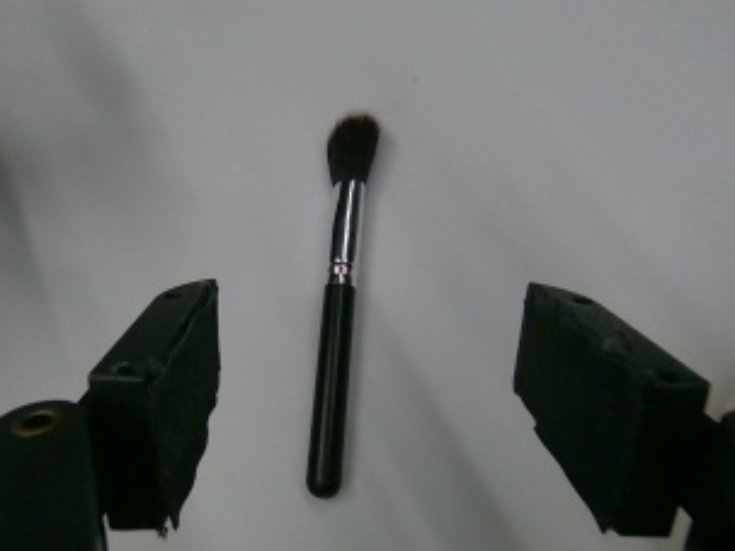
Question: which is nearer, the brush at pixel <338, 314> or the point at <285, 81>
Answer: brush at pixel <338, 314>

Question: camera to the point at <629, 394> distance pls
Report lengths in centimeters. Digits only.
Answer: 7.3

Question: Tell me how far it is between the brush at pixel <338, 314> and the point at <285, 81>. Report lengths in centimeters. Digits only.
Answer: 12.8

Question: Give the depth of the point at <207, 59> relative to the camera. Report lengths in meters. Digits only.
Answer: 0.261

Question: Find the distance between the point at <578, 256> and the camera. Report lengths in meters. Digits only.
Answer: 0.216

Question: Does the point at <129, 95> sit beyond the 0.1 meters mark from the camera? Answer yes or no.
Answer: Yes.

